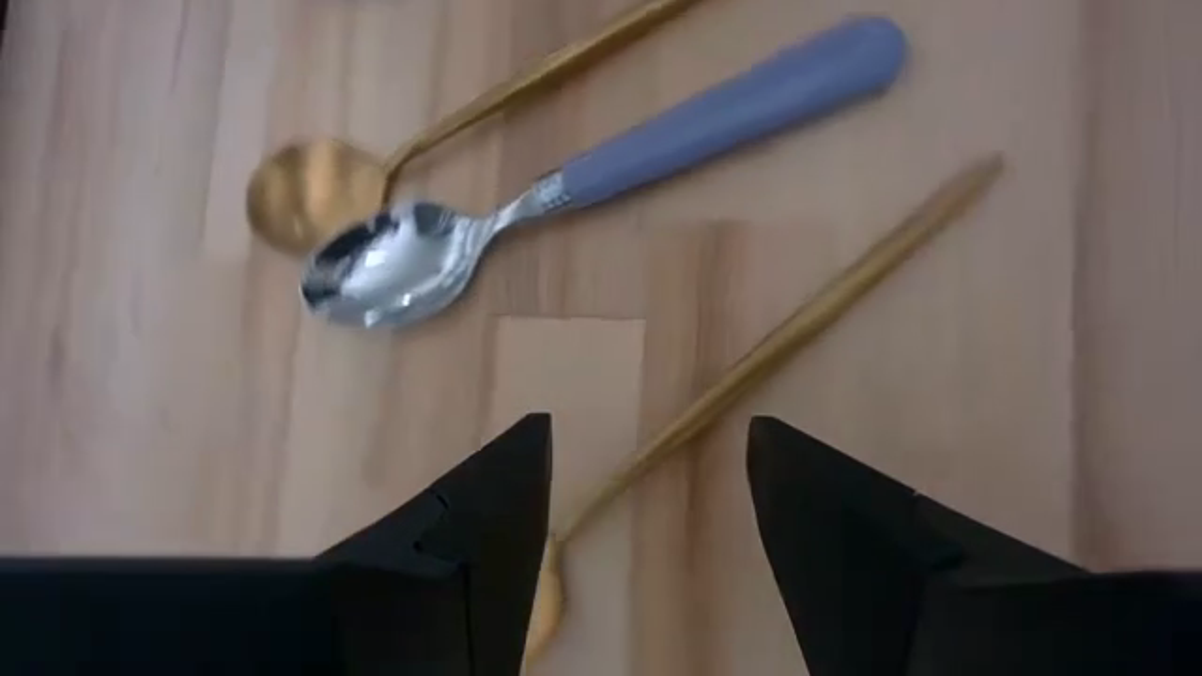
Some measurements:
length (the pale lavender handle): 8.8 cm
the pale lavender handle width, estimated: 1.6 cm
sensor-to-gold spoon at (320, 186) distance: 17.7 cm
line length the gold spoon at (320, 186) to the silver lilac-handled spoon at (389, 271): 3.9 cm
